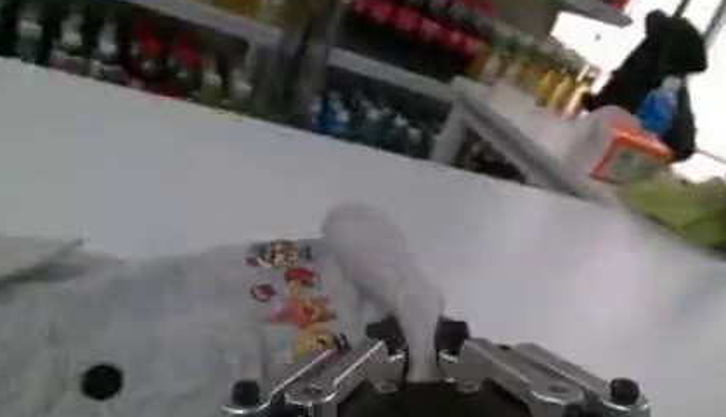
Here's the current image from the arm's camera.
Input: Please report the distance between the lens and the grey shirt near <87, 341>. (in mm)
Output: roughly 254 millimetres
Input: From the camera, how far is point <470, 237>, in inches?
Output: roughly 21.1 inches
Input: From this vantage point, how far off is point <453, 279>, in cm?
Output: roughly 45.3 centimetres
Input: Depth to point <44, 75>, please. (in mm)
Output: roughly 469 millimetres
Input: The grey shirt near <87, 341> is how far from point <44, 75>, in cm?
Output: roughly 30.6 centimetres
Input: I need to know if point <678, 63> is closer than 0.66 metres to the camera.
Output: nope
